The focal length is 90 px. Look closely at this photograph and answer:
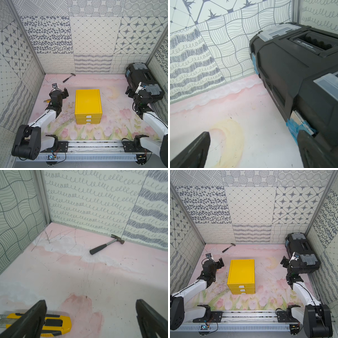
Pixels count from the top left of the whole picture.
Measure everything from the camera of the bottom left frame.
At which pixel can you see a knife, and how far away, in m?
(65, 322), 0.209 m

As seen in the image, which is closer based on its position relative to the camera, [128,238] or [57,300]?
[57,300]

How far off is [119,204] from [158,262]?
261mm

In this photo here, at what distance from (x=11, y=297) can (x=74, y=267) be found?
0.179 m

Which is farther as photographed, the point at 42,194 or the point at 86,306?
the point at 42,194

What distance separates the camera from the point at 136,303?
0.313 feet

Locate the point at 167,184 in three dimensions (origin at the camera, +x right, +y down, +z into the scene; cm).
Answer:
(26.2, -20.4, 27.0)

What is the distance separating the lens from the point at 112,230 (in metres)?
0.437

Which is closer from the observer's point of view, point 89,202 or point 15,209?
point 15,209

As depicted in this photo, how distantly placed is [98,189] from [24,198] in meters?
0.266

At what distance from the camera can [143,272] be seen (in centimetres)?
31.5

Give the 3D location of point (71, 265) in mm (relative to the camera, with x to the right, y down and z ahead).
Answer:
(-41, 37, 328)

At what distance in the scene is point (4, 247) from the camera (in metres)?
0.322

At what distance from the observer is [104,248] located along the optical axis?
38.6 cm

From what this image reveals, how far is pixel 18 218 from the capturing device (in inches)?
13.52

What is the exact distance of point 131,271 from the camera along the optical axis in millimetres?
316

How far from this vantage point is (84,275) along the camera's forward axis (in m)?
0.302

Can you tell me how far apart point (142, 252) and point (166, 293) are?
16.1 centimetres
